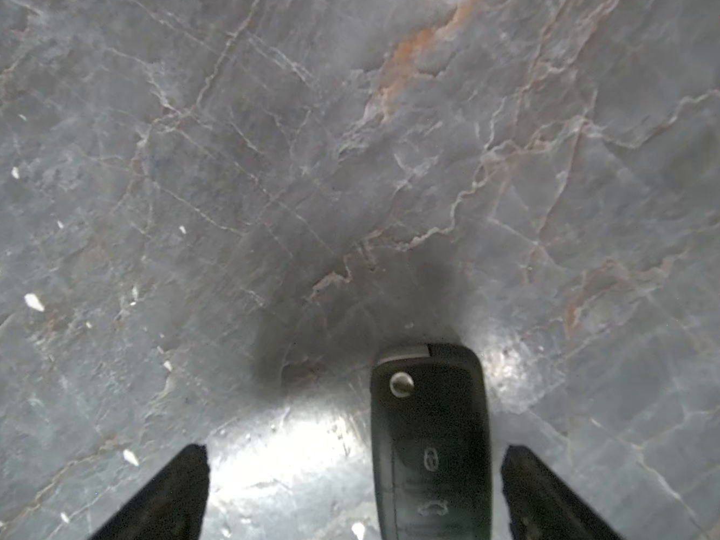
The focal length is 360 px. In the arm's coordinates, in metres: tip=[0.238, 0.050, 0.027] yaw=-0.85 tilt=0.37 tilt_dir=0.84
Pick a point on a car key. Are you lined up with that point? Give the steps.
Car key: pixel (433, 462)
Going straight down, the gripper lands at: (364, 442)
Offset right in the image: about 0.019 m
Offset up in the image: about -0.003 m
Image right, in the arm's axes = (cos(yaw), sin(yaw)) = (cos(-0.85), sin(-0.85)) = (0.660, -0.751)
Image up, in the arm's axes = (-sin(yaw), cos(yaw)) = (0.751, 0.660)
Move = offset right * image right + offset up * image up = 0.019 * (0.660, -0.751) + (-0.003) * (0.751, 0.660) = (0.010, -0.016) m
New position = tip + move = (0.238, 0.050) + (0.010, -0.016) = (0.248, 0.034) m
Length of the move = sqrt(0.010^2 + (-0.016)^2) = 0.019 m
Lined up (within 0.02 m)? 0.019 < 0.02, so yes
